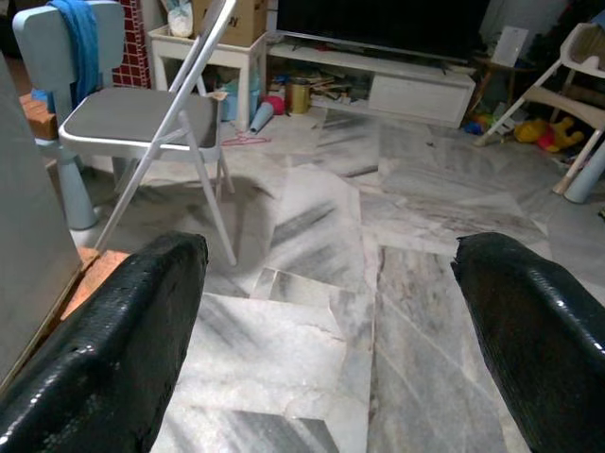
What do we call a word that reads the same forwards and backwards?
A word that reads the same in both directions is called a palindrome.
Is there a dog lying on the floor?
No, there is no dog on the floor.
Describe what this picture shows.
Between two dark gripper fingers, a room with a grey marbled floor is seen, with a folding chair on the left, a screen above a low white unit at the back, and a high chair and toys on the right.
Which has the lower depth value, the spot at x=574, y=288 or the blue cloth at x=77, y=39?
the spot at x=574, y=288
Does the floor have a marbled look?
Yes, it does.
